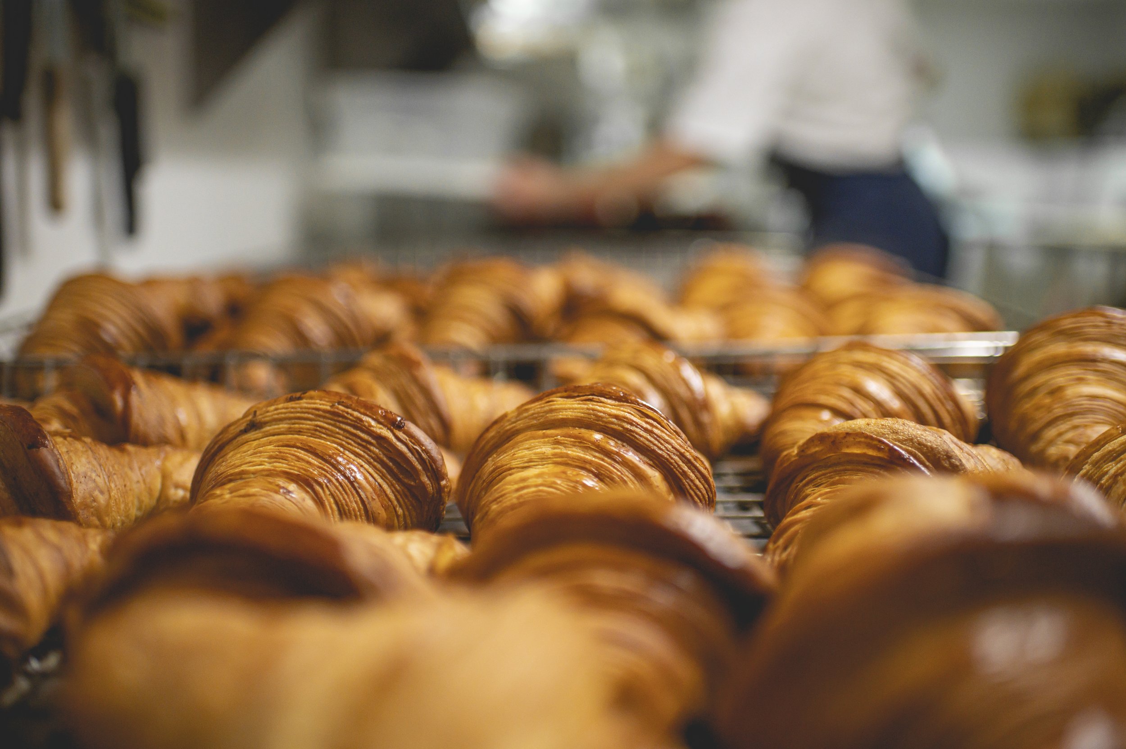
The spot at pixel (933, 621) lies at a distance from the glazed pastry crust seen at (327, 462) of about 183 millimetres.
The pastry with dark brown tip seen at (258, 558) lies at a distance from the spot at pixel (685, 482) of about 137 millimetres.
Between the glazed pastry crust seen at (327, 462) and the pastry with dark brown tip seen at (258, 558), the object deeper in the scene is the glazed pastry crust.
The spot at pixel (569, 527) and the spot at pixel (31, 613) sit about 151 millimetres from each other.
